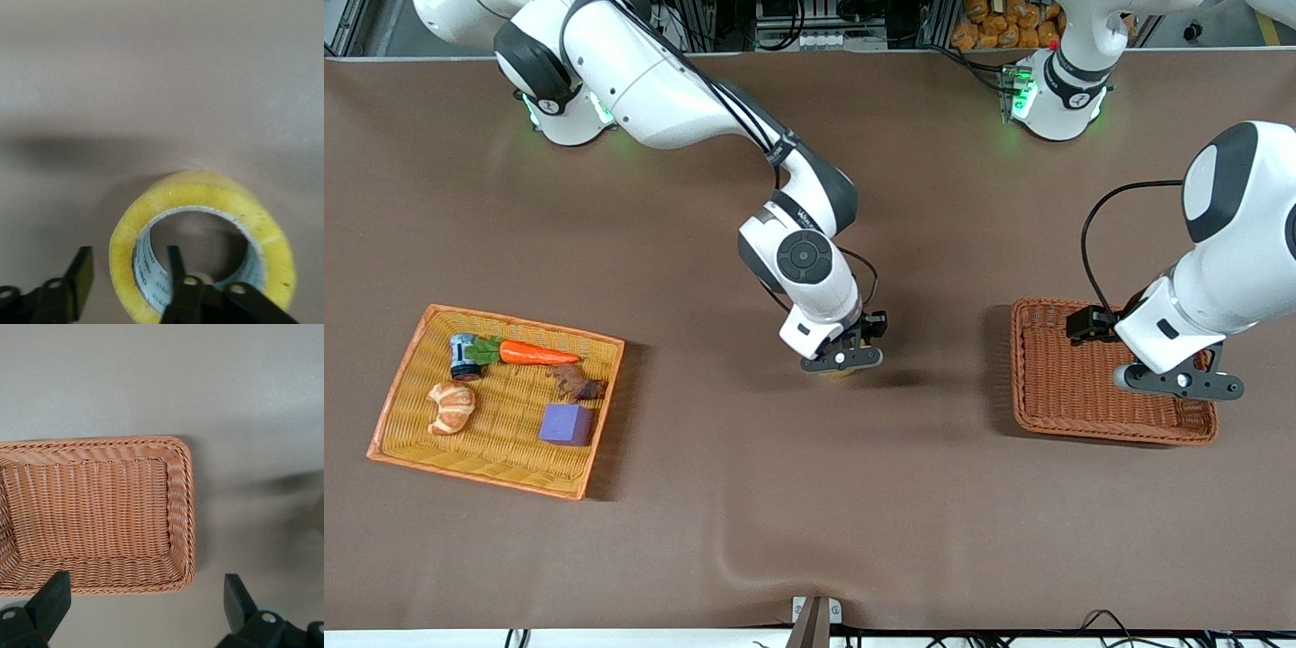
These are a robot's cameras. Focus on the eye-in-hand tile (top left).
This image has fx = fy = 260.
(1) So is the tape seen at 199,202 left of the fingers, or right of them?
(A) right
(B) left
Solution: A
